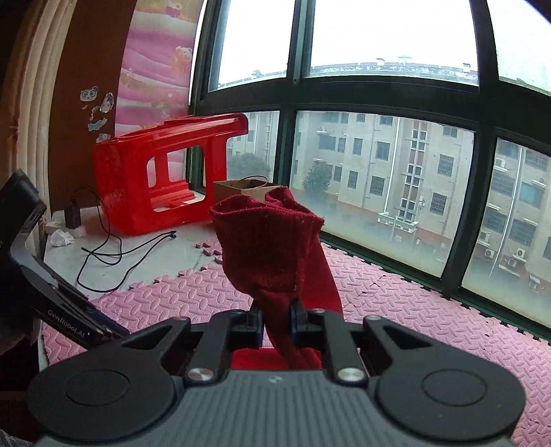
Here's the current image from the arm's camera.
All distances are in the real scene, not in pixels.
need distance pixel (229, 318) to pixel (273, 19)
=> 115.2 cm
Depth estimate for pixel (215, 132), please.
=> 77.0 cm
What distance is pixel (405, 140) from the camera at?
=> 56.1 cm
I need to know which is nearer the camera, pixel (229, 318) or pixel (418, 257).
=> pixel (229, 318)
